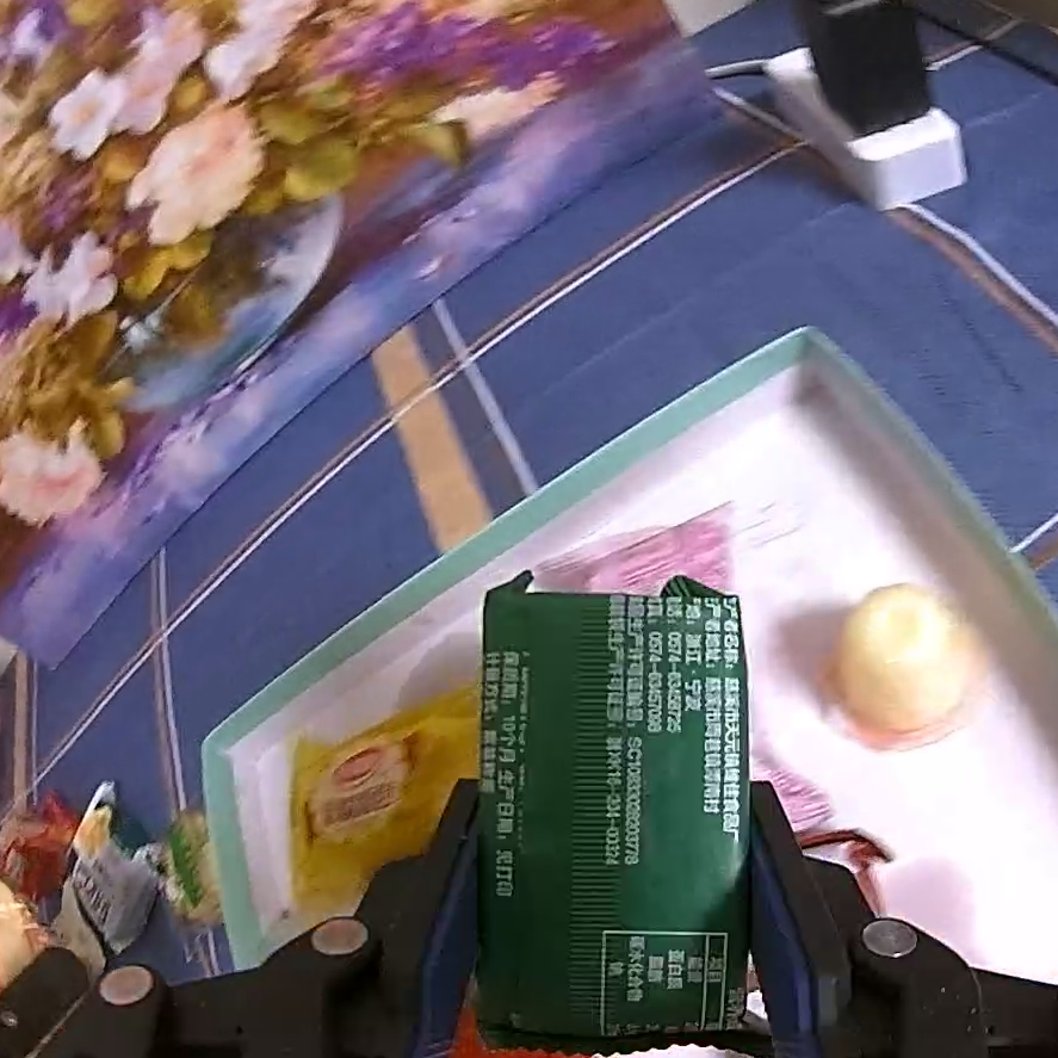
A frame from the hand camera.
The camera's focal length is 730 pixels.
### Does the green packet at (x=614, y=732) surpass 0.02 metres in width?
yes

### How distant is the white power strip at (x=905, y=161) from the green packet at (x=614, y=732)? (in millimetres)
They're about 273 millimetres apart.

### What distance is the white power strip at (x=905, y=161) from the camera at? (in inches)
Depth: 9.6 inches.

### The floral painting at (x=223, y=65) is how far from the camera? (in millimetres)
Close to 240 millimetres.

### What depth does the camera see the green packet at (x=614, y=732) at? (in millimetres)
I'd say 103 millimetres.

